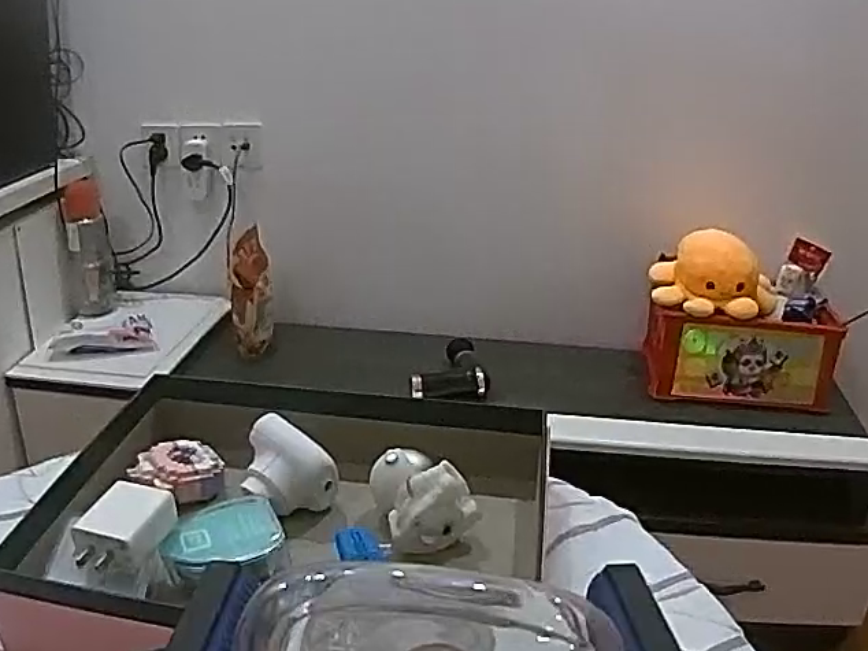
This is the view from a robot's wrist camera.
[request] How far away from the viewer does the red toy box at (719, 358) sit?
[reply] 134.3 cm.
